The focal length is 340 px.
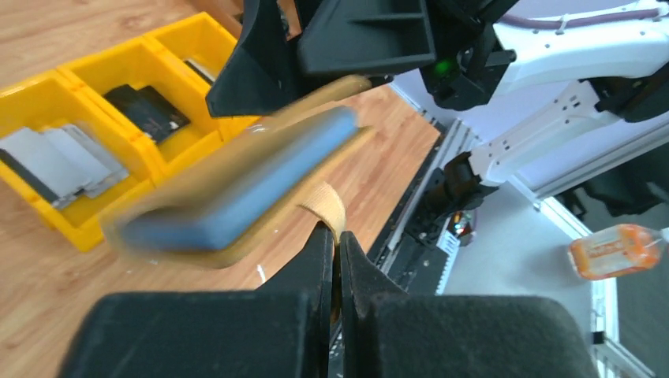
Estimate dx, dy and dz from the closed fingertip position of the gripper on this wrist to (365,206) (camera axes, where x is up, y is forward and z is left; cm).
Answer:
(-0.7, 46.6, -4.6)

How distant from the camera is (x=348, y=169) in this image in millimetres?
636

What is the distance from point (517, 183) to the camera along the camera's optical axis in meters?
0.877

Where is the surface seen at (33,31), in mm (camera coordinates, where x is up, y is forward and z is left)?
(230, 482, 439)

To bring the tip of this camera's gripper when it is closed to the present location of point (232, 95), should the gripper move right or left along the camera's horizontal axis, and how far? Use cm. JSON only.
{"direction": "left", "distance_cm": 5.9}

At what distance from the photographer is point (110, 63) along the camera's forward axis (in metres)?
0.446

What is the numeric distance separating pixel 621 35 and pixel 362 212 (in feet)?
1.345

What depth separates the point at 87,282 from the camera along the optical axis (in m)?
0.381

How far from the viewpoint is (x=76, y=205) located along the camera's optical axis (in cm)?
40.6

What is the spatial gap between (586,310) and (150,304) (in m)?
0.972

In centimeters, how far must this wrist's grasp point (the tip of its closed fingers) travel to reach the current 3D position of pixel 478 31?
22.2

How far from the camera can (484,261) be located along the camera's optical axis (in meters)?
0.691

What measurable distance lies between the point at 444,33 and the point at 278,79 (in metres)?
0.150

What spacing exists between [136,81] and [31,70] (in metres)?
0.123

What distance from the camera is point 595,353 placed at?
71.2 centimetres

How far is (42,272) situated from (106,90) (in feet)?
0.834

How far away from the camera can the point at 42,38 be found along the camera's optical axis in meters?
0.483

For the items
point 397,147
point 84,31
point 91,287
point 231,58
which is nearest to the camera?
point 231,58

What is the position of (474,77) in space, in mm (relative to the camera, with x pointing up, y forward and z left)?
(101, 296, -117)

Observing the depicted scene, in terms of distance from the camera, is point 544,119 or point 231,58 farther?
point 544,119

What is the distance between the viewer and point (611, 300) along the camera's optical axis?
823 millimetres

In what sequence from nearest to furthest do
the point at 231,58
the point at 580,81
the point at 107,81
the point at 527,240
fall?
the point at 231,58 < the point at 580,81 < the point at 107,81 < the point at 527,240

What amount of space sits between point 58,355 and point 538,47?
1.841 feet

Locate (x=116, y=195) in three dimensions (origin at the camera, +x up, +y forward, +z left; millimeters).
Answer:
(-4, 432, 287)

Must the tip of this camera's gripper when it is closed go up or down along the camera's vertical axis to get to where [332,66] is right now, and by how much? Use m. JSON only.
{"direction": "up", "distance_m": 0.070}

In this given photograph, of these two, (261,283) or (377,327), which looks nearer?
(377,327)
